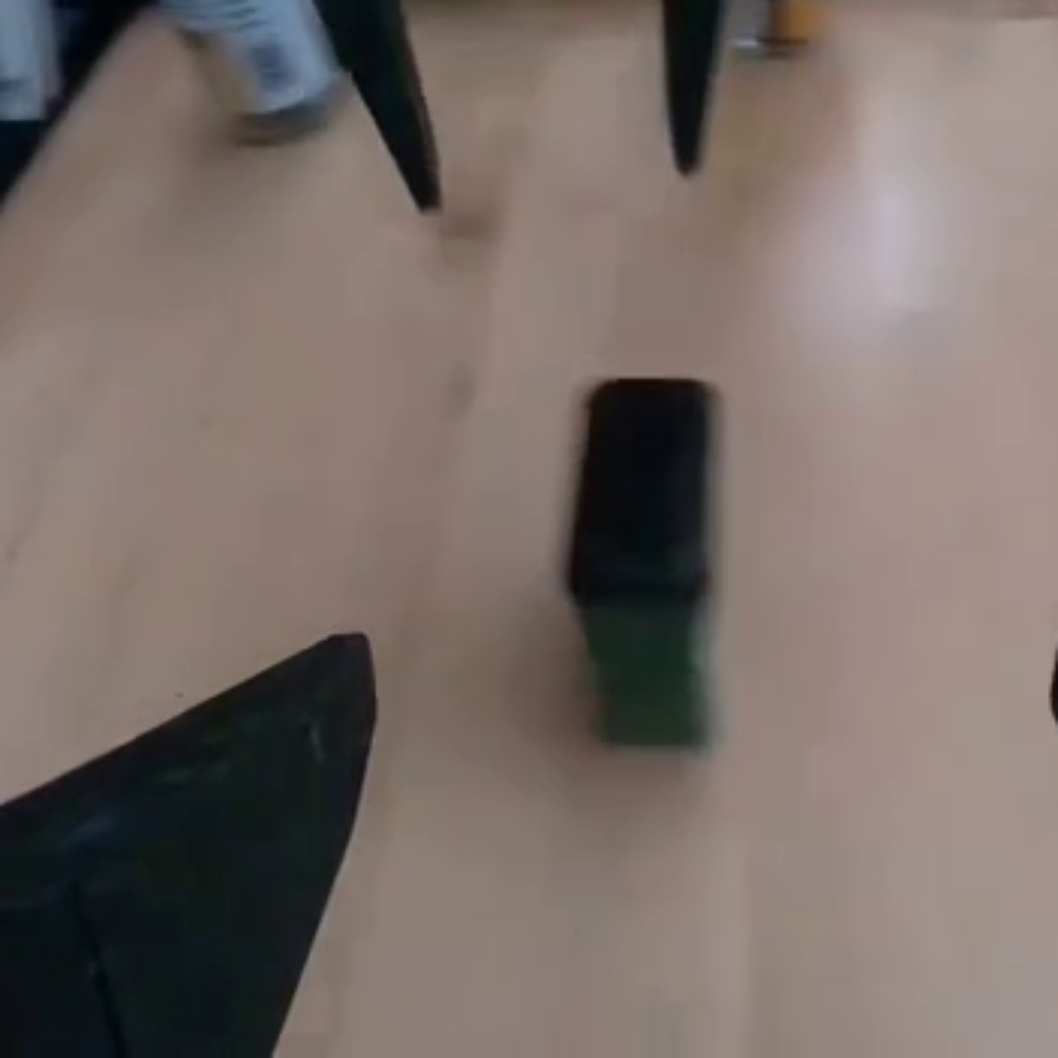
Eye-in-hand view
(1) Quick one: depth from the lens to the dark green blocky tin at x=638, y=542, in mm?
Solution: 199 millimeters.
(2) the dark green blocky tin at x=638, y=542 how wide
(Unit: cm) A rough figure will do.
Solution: 3 centimeters.
